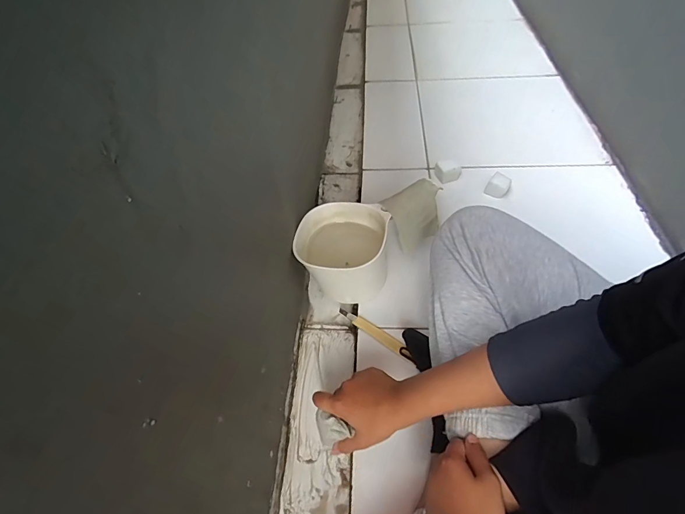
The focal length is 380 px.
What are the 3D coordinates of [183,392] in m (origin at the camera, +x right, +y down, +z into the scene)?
(-0.207, 0.177, 0.500)

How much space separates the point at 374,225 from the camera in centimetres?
64.1

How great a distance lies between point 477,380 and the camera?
37.9 centimetres

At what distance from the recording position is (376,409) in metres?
0.440

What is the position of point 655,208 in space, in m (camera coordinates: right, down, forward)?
(0.598, -0.092, 0.732)

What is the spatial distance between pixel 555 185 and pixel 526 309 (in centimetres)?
47.4

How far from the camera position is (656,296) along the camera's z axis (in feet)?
0.836

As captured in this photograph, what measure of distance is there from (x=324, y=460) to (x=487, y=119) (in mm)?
1071

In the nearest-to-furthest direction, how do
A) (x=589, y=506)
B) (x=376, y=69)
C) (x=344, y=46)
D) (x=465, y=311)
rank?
(x=589, y=506) < (x=465, y=311) < (x=376, y=69) < (x=344, y=46)

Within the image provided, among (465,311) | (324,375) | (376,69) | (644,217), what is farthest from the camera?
(376,69)

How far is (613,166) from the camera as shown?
0.816 m

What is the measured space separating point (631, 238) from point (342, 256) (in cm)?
57.2

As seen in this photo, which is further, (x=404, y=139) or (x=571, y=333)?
(x=404, y=139)

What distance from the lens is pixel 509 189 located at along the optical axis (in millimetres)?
781

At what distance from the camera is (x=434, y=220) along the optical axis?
657 millimetres

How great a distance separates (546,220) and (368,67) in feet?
2.229

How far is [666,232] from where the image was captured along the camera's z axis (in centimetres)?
71.1

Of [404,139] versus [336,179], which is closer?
[336,179]

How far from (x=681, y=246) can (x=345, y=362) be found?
64.4cm

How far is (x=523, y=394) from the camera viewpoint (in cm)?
35.7

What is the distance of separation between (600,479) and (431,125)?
114.9cm

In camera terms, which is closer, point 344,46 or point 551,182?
point 551,182

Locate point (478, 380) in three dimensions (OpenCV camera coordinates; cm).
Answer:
(13.5, 12.2, 37.9)
